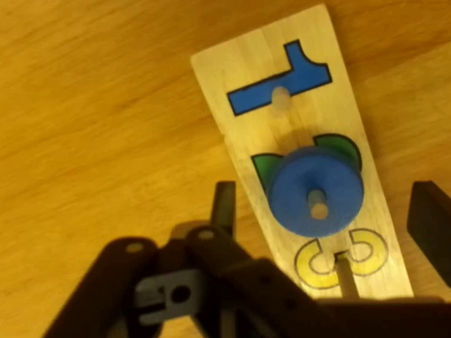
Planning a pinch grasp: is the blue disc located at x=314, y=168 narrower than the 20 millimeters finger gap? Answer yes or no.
no
